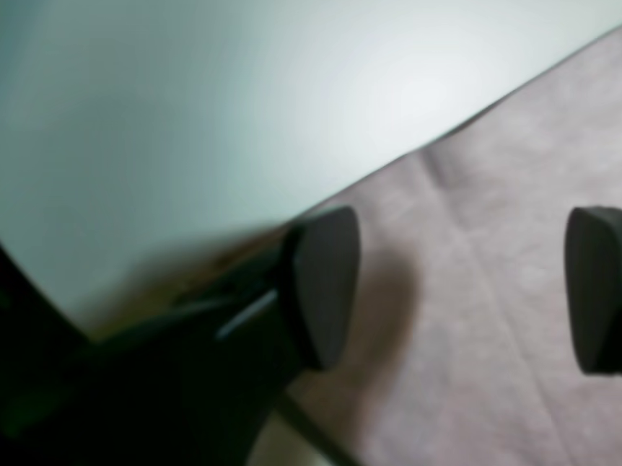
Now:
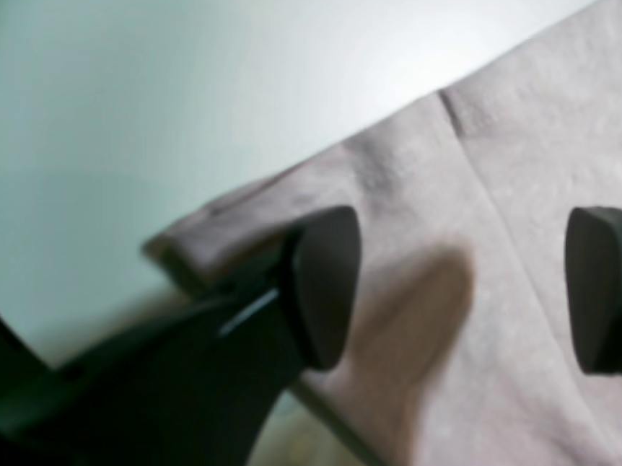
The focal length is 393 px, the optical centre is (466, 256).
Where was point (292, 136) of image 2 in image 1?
[295, 195]
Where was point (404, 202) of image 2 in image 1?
[387, 246]
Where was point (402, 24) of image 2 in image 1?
[389, 94]
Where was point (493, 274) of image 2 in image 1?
[467, 305]
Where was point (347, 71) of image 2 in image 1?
[342, 138]
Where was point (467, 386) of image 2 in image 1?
[445, 403]
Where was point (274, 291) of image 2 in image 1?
on the gripper
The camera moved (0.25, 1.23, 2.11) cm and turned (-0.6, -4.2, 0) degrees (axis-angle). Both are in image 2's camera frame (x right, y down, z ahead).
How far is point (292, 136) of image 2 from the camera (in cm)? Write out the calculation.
In image 1: (295, 195)
Lens distortion: small
With the camera's turn undone = (295, 195) rotated by (0.6, 4.2, 0) degrees = (328, 193)
Shift in y = 193 - 136 = 57 px
Pixels from centre = 193 - 256 = -63 px
Depth = (focal length × move down - pixels from centre × move ahead) / shift = (393 × 1.23 - (-63) × 2.11) / 57 = (483.39 - (-132.93)) / 57 = 616.32 / 57 = 10.8 cm
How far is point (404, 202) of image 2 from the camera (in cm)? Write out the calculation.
In image 1: (387, 246)
Lens distortion: small
With the camera's turn undone = (387, 246) rotated by (0.6, 4.2, 0) degrees = (417, 242)
Shift in y = 242 - 202 = 40 px
Pixels from centre = 242 - 256 = -14 px
Depth = (focal length × move down - pixels from centre × move ahead) / shift = (393 × 1.23 - (-14) × 2.11) / 40 = (483.39 - (-29.54)) / 40 = 512.93 / 40 = 12.8 cm
